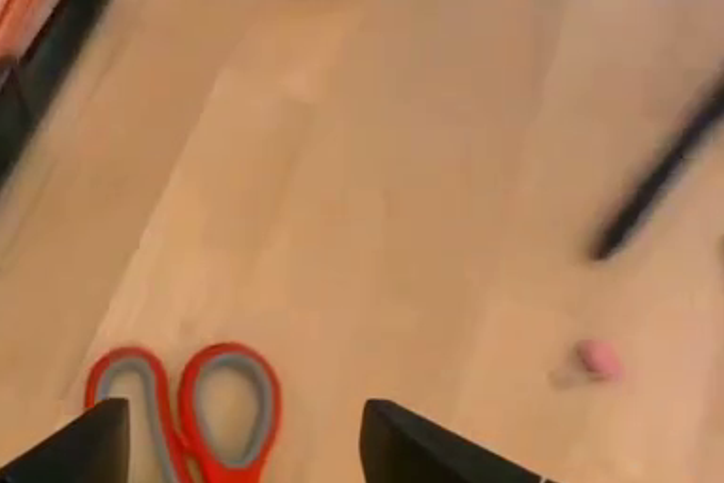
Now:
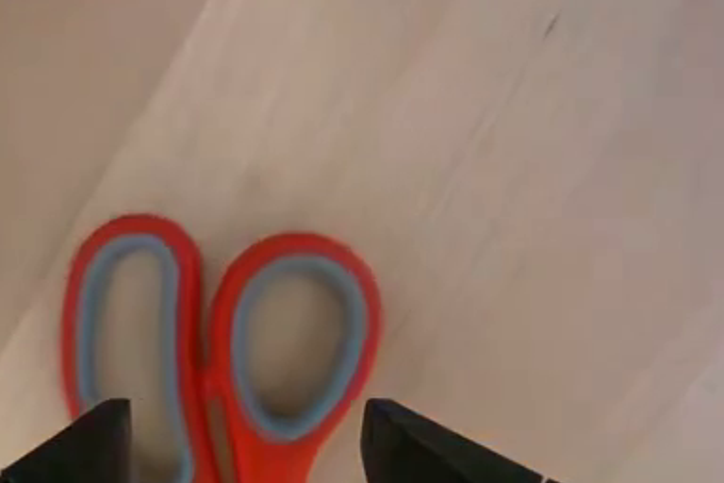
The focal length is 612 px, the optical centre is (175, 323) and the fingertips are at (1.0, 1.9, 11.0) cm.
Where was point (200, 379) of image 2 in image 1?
[178, 441]
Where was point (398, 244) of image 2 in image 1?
[281, 344]
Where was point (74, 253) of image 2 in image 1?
[87, 375]
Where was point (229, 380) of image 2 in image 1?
[196, 436]
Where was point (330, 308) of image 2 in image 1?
[249, 389]
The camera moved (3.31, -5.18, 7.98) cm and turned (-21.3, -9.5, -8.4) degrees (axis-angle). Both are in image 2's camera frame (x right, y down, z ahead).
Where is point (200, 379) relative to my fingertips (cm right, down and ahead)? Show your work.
Same point in image 1: (178, 441)
Lens distortion: small
Corrected for the turn = (178, 441) rotated by (21.3, 9.5, 8.4) degrees = (281, 218)
Parallax in y = 218 - 379 = -161 px
Pixels from centre = 218 - 323 = -105 px
Depth = (focal length × move down - pixels from centre × move ahead) / parallax = (612 × (-5.18) - (-105) × 7.98) / (-161) = (-3170.16 - (-837.9)) / (-161) = -2332.26 / (-161) = 14.5 cm
Right of the camera = (x - centre x) × depth / focal length = (200 - 175) × 14.5 / 612 = 0.6 cm
Down from the camera = (y - centre y) × depth / focal length = (379 - 323) × 14.5 / 612 = 1.3 cm
From the fingertips = (right, down, depth) - fingertips = (0.6, 1.3, 14.5) - (1.0, 1.9, 11.0) = (-0.4, -0.6, 3.5) cm
Is that point where the fingertips would close? no
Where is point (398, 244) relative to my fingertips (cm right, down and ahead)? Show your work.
Same point in image 1: (281, 344)
Lens distortion: small
Corrected for the turn = (281, 344) rotated by (21.3, 9.5, 8.4) degrees = (413, 130)
Parallax in y = 130 - 244 = -114 px
Pixels from centre = 130 - 323 = -193 px
Depth = (focal length × move down - pixels from centre × move ahead) / parallax = (612 × (-5.18) - (-193) × 7.98) / (-114) = (-3170.16 - (-1540.14)) / (-114) = -1630.02 / (-114) = 14.3 cm
Right of the camera = (x - centre x) × depth / focal length = (398 - 175) × 14.3 / 612 = 5.2 cm
Down from the camera = (y - centre y) × depth / focal length = (244 - 323) × 14.3 / 612 = -1.8 cm
From the fingertips = (right, down, depth) - fingertips = (5.2, -1.8, 14.3) - (1.0, 1.9, 11.0) = (4.2, -3.7, 3.3) cm
Is that point where the fingertips would close? no
